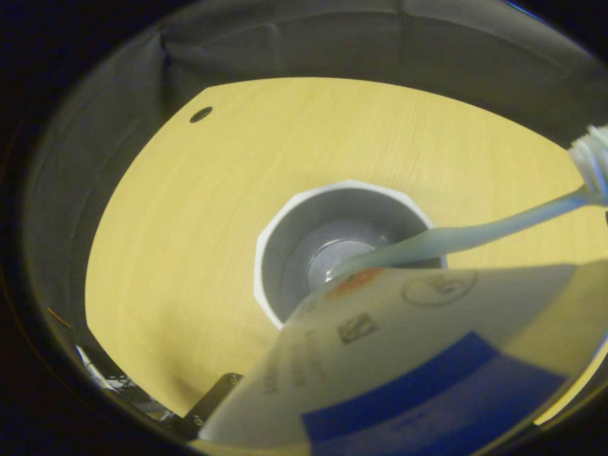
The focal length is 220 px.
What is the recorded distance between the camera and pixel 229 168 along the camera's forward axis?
26.6 cm

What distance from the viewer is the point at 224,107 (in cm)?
34.4

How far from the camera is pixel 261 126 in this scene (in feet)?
0.94

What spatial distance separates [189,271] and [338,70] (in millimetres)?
548

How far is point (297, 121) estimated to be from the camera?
0.27 meters

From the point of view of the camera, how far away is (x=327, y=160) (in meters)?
0.24

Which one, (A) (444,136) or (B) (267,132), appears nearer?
(A) (444,136)

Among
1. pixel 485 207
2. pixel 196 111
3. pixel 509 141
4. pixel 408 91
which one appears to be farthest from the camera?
pixel 196 111

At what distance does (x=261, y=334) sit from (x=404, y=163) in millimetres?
251

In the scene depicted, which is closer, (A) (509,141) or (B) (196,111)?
(A) (509,141)

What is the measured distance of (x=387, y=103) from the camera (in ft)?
0.86

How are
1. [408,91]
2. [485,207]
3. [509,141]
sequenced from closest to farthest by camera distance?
[485,207], [509,141], [408,91]

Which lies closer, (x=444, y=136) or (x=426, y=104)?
(x=444, y=136)

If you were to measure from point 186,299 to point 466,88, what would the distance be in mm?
619

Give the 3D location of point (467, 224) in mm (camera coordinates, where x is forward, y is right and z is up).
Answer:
(174, 161, 5)

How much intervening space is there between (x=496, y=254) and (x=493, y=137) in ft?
0.70

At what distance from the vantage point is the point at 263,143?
27.0 cm

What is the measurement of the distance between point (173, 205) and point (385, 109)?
335 mm

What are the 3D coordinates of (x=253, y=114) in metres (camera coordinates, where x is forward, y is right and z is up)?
(0.306, -0.093, 0.206)

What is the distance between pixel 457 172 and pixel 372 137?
4.48 inches

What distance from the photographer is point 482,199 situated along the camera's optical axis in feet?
0.59

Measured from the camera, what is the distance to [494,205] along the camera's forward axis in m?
0.17

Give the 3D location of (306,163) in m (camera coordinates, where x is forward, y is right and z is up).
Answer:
(0.240, 0.001, 0.083)
